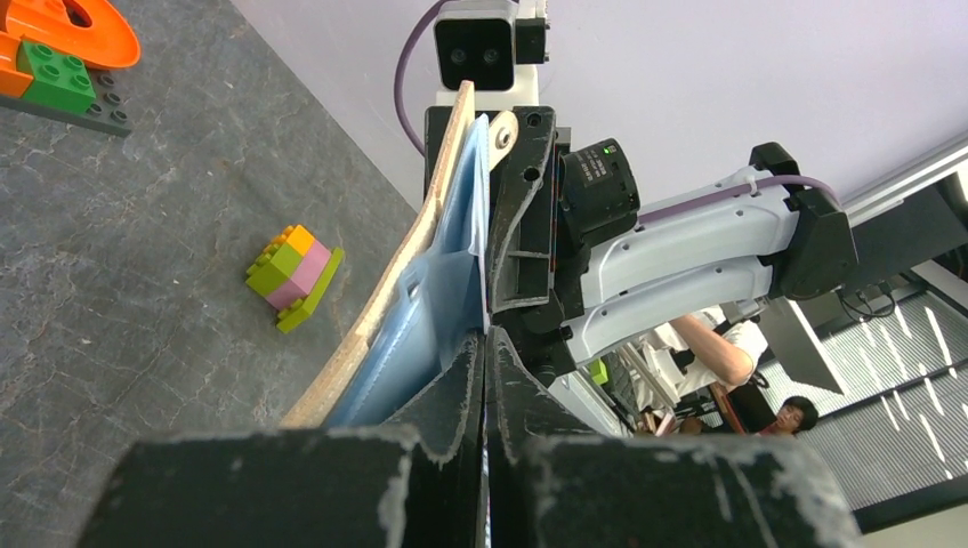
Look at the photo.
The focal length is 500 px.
| the green brick at x=62, y=90 forward separation from the gripper tips along the gripper's axis | 20 cm |
